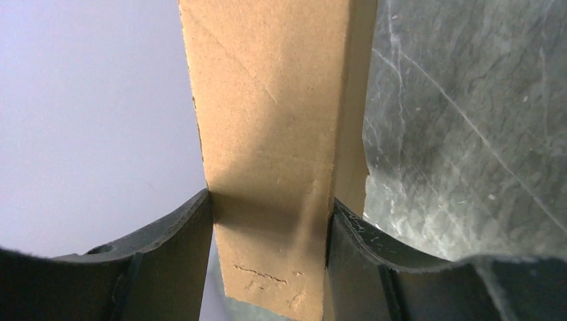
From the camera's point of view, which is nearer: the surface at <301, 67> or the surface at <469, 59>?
the surface at <301, 67>
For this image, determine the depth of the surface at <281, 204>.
121 millimeters
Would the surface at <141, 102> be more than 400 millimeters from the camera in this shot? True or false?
true
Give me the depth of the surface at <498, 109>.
289 millimeters
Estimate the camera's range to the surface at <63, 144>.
514 millimeters
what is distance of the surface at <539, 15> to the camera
267 millimeters
